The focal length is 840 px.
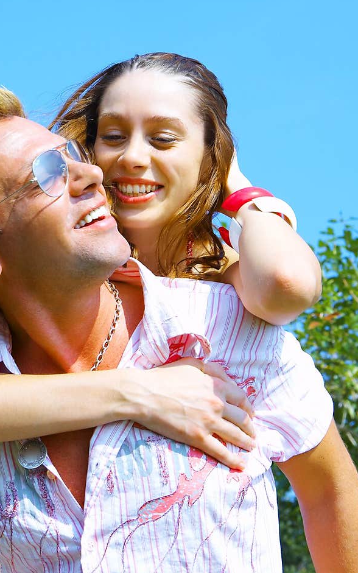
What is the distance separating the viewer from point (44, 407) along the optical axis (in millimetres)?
2307

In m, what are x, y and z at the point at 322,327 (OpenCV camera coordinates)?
(1.20, 0.35, 7.07)

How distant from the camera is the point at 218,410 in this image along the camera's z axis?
2.48 meters

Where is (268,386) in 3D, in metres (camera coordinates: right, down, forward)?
(0.29, 0.32, 2.70)

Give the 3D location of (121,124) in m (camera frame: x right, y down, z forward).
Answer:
(-0.21, -0.59, 3.05)

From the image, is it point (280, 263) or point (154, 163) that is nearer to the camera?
point (280, 263)

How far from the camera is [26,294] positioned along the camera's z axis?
8.85ft

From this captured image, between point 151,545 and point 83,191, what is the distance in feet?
3.58

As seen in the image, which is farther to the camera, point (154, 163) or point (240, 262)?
point (154, 163)

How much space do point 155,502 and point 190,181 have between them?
1.21 m

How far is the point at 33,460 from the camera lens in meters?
2.44

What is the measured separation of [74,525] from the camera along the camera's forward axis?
238 centimetres

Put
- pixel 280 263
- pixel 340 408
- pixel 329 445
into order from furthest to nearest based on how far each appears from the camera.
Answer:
1. pixel 340 408
2. pixel 329 445
3. pixel 280 263

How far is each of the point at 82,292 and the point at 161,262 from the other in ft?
1.78

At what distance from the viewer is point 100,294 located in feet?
9.11

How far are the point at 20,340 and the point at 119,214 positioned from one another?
57cm

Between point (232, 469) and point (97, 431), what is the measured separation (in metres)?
0.41

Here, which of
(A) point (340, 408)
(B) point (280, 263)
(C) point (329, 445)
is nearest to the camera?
(B) point (280, 263)

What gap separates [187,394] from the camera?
2450mm

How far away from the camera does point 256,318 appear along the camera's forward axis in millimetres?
2610

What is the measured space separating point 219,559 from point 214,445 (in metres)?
0.31

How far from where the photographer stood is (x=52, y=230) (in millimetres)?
2572

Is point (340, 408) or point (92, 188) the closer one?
point (92, 188)
